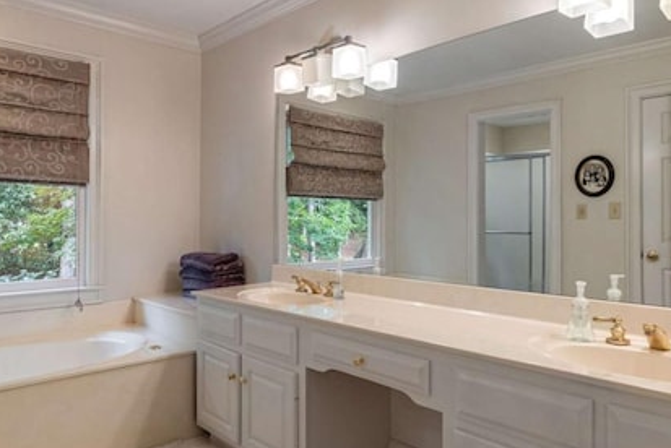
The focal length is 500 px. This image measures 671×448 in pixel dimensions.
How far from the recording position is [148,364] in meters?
2.51

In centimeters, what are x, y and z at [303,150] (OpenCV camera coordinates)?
(-19, -42, 280)

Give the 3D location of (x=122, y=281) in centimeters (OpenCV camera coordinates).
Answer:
(-141, 38, 315)

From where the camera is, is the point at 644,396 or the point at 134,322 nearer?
the point at 644,396

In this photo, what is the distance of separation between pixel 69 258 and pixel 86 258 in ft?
0.36

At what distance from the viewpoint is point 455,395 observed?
153 centimetres

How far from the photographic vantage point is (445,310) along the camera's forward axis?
2097 mm

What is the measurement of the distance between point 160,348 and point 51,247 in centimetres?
98

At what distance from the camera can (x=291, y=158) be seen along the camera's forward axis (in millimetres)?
2845

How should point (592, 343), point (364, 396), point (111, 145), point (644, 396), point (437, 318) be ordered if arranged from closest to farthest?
point (644, 396) < point (592, 343) < point (437, 318) < point (364, 396) < point (111, 145)

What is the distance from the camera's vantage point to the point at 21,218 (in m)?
2.79

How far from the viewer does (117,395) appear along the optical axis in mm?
2402

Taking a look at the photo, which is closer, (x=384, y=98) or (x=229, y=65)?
(x=384, y=98)

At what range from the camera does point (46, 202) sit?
9.47 ft

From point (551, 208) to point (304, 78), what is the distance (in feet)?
4.61

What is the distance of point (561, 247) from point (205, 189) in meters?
2.36

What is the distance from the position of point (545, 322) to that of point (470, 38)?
3.72 ft

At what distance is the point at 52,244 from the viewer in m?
2.92

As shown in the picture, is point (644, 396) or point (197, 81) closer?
point (644, 396)

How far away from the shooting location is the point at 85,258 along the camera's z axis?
3.00 meters

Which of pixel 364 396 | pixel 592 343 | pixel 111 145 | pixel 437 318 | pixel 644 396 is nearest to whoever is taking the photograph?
pixel 644 396

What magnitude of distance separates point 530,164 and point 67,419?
231 cm

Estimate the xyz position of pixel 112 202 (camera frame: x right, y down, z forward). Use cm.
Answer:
(-144, -14, 308)
